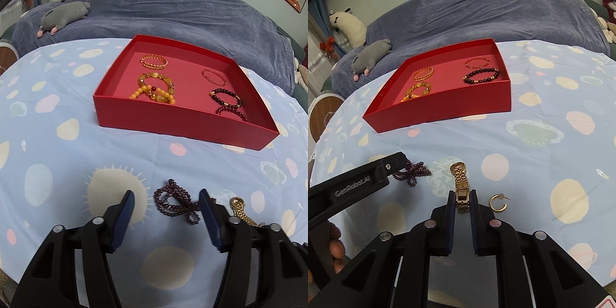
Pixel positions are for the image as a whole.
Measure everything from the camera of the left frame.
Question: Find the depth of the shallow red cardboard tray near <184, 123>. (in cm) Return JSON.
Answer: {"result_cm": 15.3}

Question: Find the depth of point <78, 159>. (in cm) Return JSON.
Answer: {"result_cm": 14.5}

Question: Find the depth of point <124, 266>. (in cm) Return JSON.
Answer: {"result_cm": 10.1}

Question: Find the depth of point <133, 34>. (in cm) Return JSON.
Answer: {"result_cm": 59.6}

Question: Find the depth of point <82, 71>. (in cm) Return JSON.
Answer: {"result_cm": 22.4}

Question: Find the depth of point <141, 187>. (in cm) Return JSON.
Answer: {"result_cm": 14.1}

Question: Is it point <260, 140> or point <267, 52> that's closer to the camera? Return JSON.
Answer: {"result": "point <260, 140>"}

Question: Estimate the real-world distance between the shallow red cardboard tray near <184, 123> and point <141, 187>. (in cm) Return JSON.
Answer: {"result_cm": 8.1}

